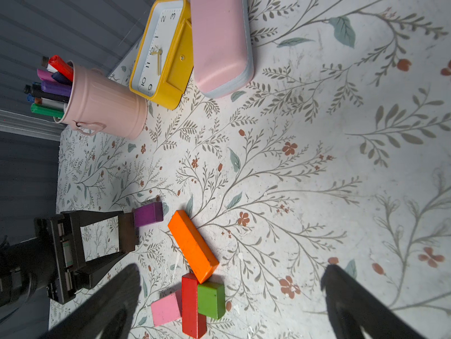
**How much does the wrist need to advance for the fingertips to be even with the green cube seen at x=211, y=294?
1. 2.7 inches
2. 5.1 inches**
1

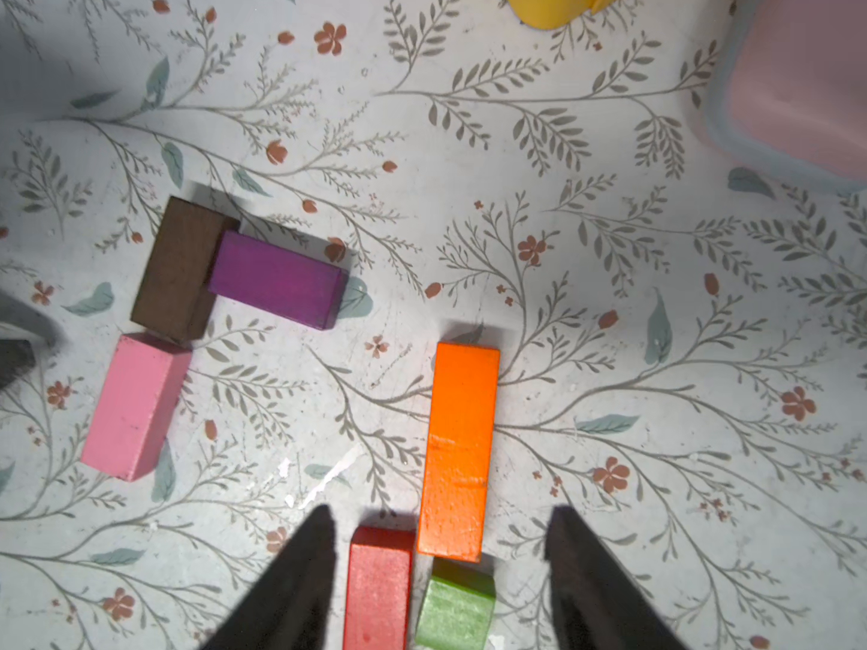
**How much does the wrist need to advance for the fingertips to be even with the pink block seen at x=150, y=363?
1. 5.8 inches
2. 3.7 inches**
2

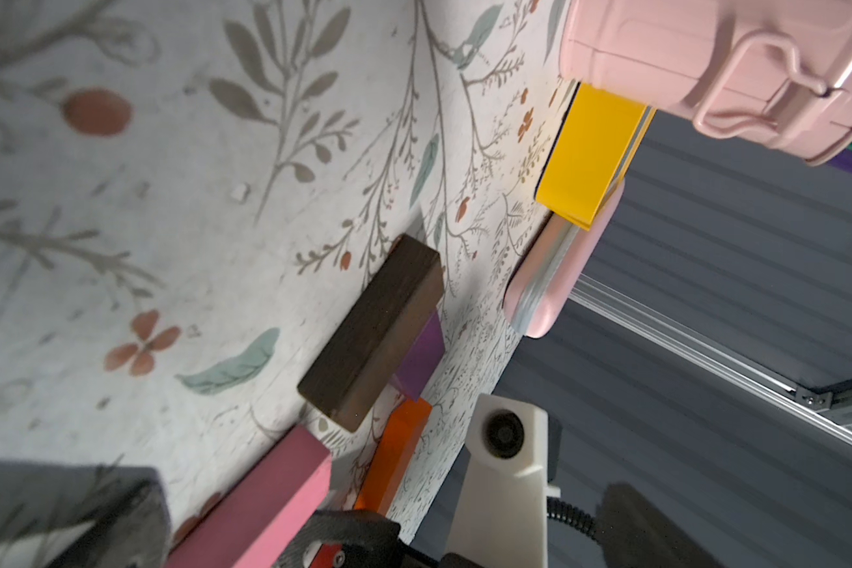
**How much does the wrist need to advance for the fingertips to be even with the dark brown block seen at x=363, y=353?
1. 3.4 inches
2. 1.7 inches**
2

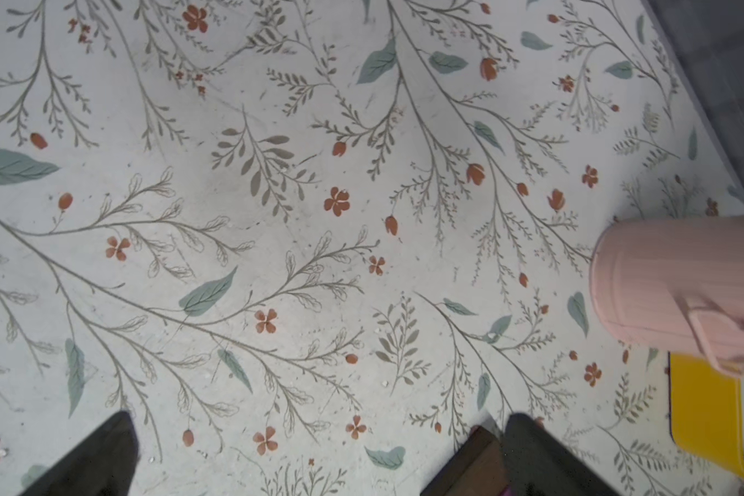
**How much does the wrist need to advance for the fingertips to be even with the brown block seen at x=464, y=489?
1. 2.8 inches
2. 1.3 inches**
1

